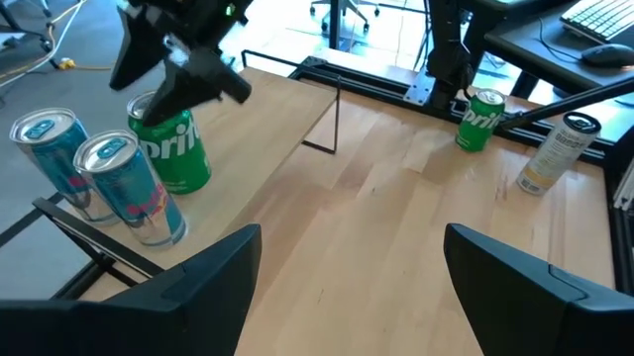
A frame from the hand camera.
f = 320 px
Using depth, how far is the point at (x=12, y=164) from the point at (x=25, y=262)? Tell me briefly.
About 0.741 metres.

The point at (x=224, y=310) and the point at (x=558, y=207): which one is nearer to the camera? Answer in a sentence.
The point at (x=224, y=310) is nearer.

Which has the lower depth value, the point at (x=391, y=339) or the point at (x=12, y=164)? Answer in a sentence.
The point at (x=391, y=339) is closer.

Quick one: the point at (x=25, y=262) or the point at (x=454, y=122), which is farther out from the camera? Answer in a sentence.
The point at (x=25, y=262) is more distant.

What's the as-the-crow-flies distance from the point at (x=391, y=339) to the point at (x=454, y=122)? Answer in a sentence.
The distance is about 0.514 metres.

At what distance from the camera does the point at (x=303, y=214) appear? Tell me briefly.
0.574 metres or so.

